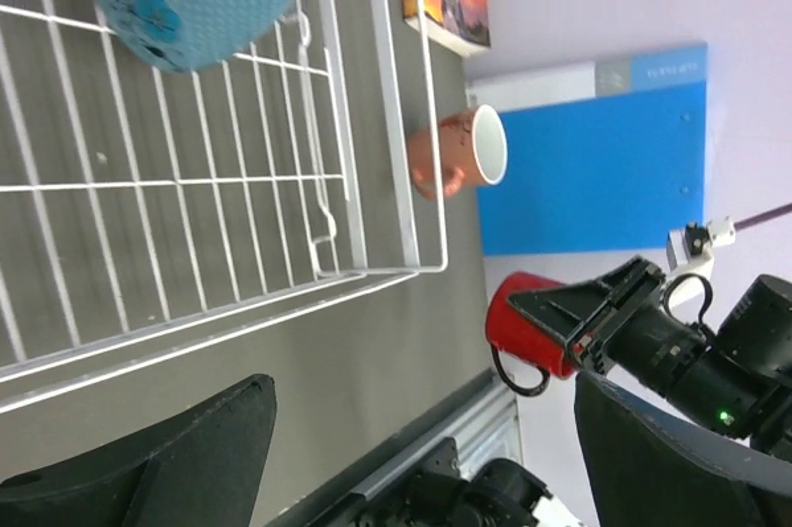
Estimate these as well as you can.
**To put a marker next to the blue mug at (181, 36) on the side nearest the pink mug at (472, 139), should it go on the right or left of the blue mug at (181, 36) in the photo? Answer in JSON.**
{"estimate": "right"}

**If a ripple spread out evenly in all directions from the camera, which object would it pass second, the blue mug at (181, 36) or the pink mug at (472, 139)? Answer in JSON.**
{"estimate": "the pink mug"}

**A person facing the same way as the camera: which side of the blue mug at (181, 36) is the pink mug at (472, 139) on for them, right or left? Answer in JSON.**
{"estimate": "right"}

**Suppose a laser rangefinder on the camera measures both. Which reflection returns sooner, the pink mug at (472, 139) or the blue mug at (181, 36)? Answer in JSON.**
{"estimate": "the blue mug"}

